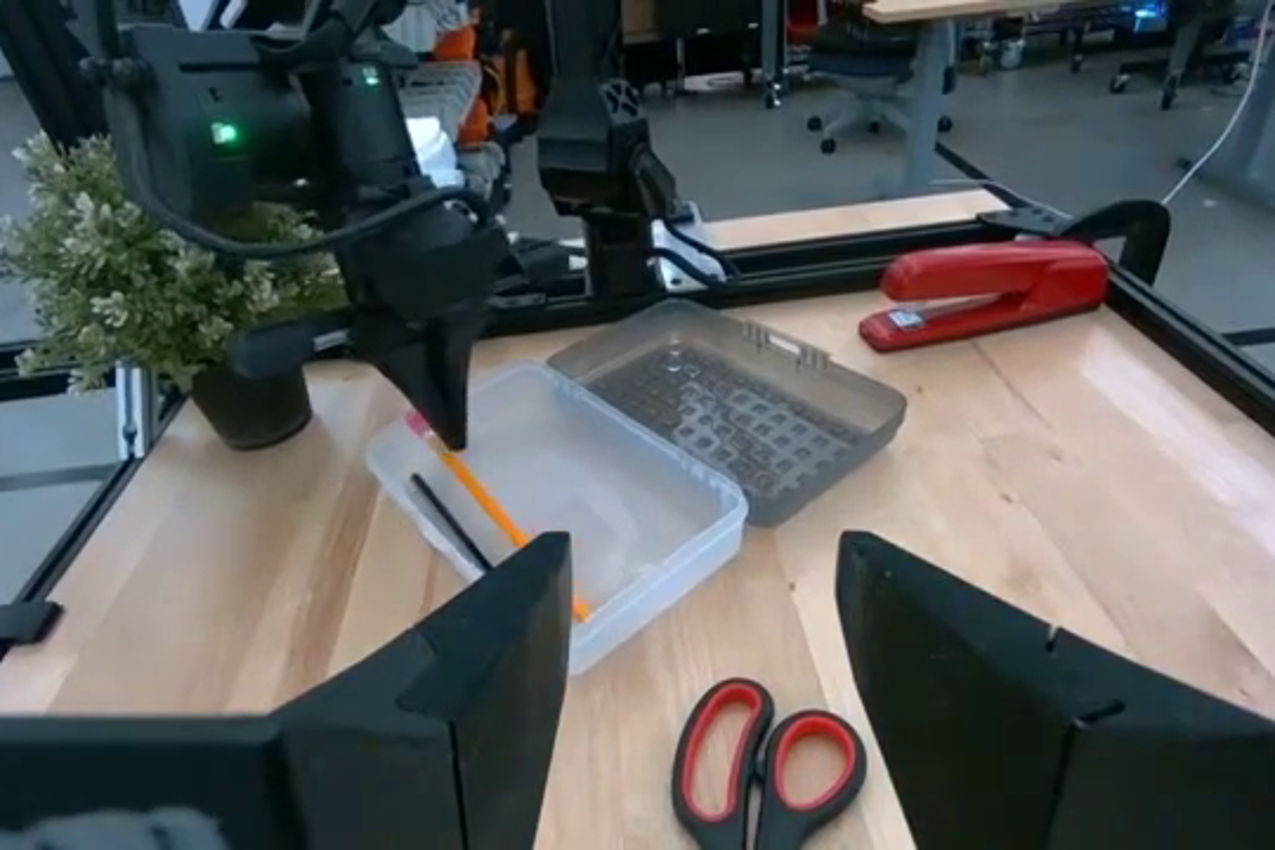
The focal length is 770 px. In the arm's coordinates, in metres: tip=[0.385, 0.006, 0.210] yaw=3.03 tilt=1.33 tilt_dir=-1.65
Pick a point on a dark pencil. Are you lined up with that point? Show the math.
Dark pencil: at (419, 482)
Going straight down, the gripper lands: below the picture
Offset right in the picture ≈ -0.169 m
Offset up in the picture ≈ 0.293 m
Picture right, in the arm's axes = (cos(yaw), sin(yaw)) = (cos(3.03), sin(3.03)) = (-0.994, 0.111)
Picture up, in the arm's axes = (-sin(yaw), cos(yaw)) = (-0.111, -0.994)
Move = offset right * picture right + offset up * picture up = -0.169 * (-0.994, 0.111) + 0.293 * (-0.111, -0.994) = (0.135, -0.310) m
Goal = tip + move = (0.385, 0.006) + (0.135, -0.310) = (0.520, -0.304) m
Distance to move = sqrt(0.135^2 + (-0.310)^2) = 0.338 m
Lined up (within 0.02 m)? 0.338 >= 0.02, so no
